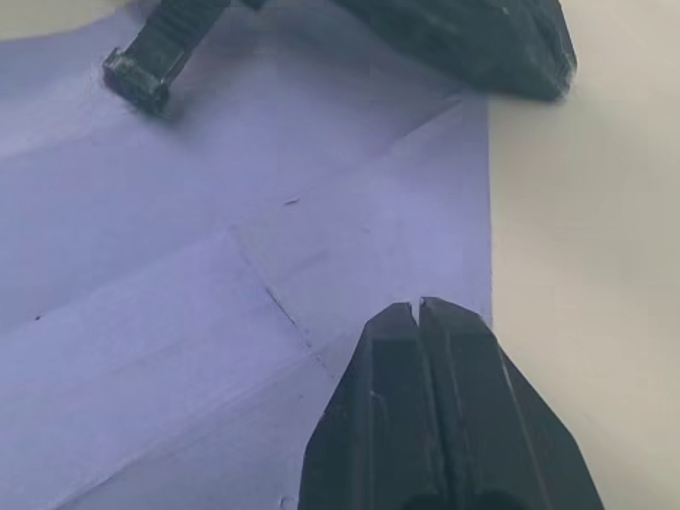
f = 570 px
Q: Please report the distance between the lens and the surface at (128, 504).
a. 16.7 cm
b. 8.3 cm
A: b
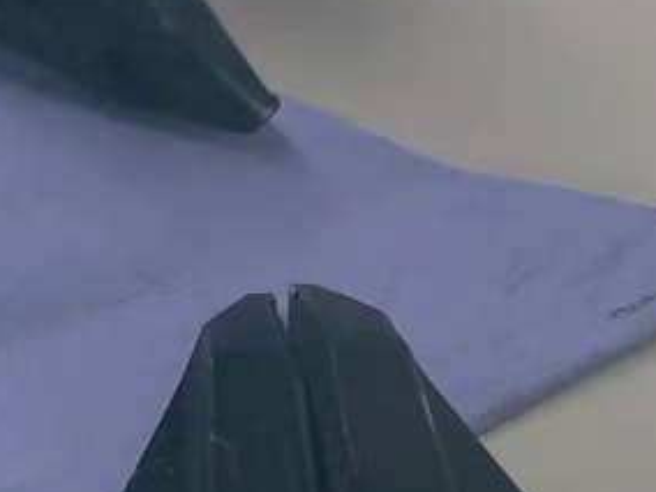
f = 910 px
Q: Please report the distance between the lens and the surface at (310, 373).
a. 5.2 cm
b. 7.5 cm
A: b
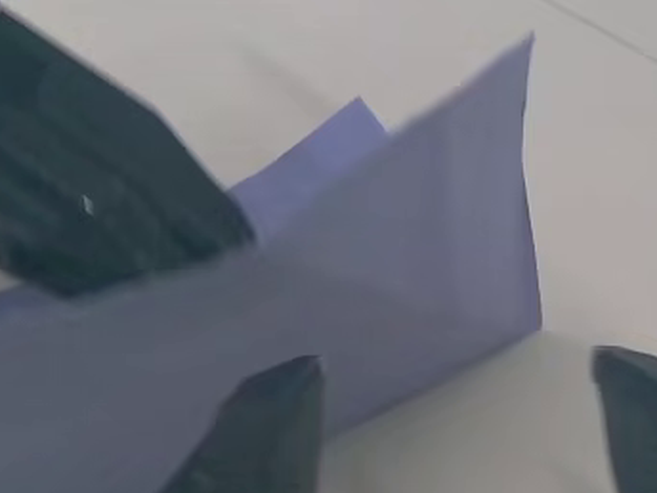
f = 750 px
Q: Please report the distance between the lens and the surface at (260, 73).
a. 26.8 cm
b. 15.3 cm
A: a
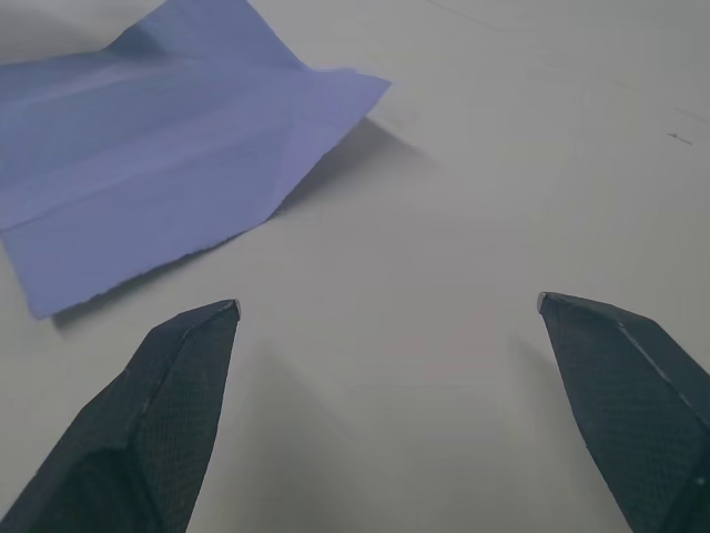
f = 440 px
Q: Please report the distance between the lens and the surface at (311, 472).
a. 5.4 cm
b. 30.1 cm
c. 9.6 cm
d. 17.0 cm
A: c
